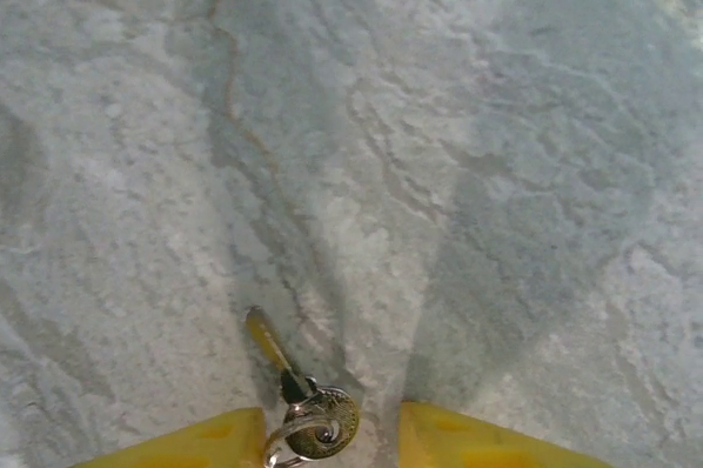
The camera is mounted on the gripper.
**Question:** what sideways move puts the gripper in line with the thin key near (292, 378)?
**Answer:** Left: 0.8 cm

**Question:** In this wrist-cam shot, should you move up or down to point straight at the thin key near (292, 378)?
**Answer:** Up

